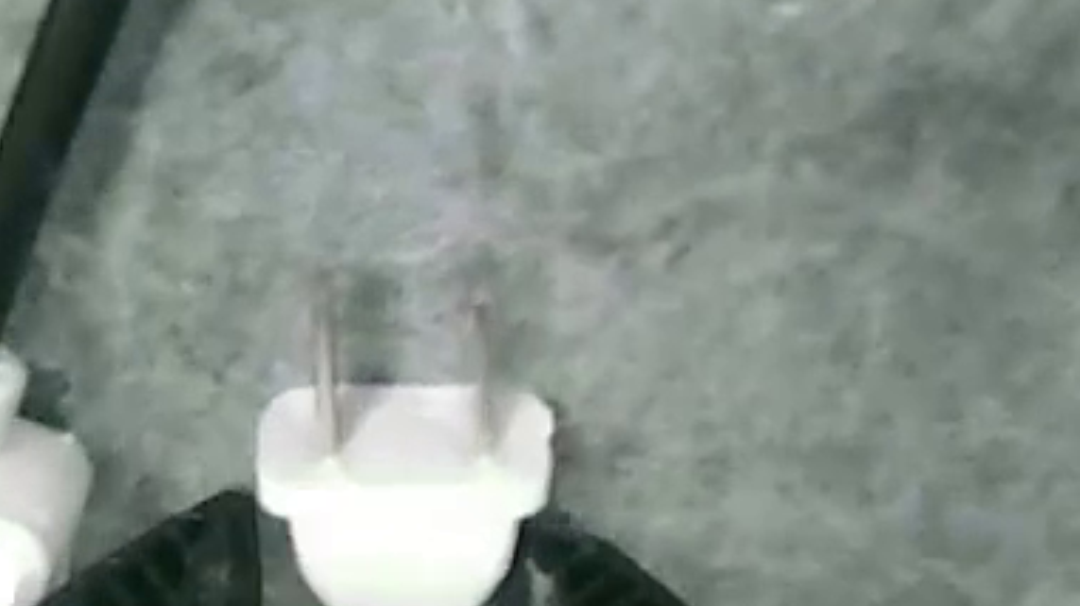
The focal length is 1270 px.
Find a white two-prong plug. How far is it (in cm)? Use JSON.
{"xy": [403, 488], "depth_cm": 10.3}
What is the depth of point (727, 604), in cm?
11.7
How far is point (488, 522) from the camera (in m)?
0.104
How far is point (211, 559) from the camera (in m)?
0.110
